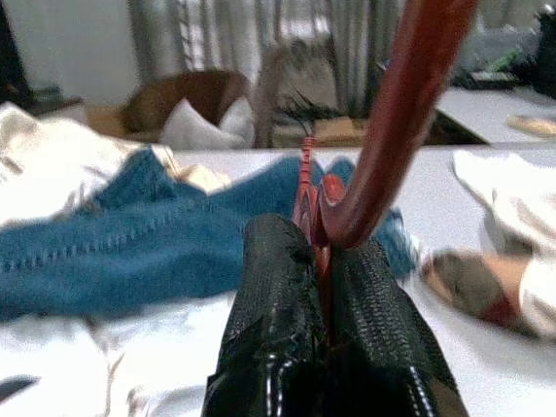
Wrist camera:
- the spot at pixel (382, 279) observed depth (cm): 6.8
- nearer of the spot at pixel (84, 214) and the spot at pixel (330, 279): spot at pixel (330, 279)
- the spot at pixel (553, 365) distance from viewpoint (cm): 27.4
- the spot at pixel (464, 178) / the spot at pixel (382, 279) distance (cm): 57.0
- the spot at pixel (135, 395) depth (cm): 24.4
